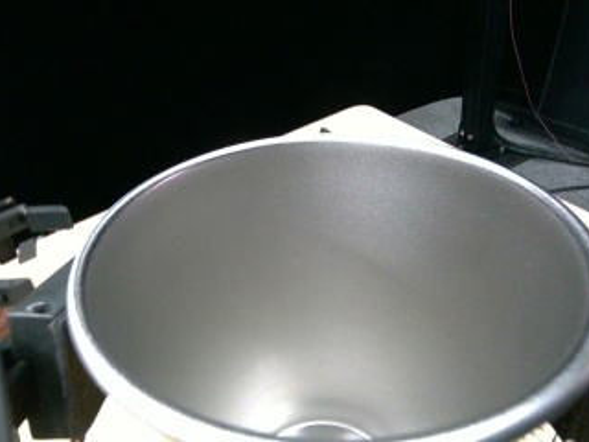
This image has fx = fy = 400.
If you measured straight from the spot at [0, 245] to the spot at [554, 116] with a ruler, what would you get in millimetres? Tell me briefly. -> About 1651 mm, straight-line.
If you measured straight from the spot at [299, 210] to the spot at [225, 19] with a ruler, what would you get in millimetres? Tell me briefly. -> About 1053 mm, straight-line.
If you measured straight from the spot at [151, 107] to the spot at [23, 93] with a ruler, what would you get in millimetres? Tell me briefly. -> About 293 mm, straight-line.
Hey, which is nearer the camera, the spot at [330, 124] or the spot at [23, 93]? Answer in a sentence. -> The spot at [330, 124] is the nearer one.
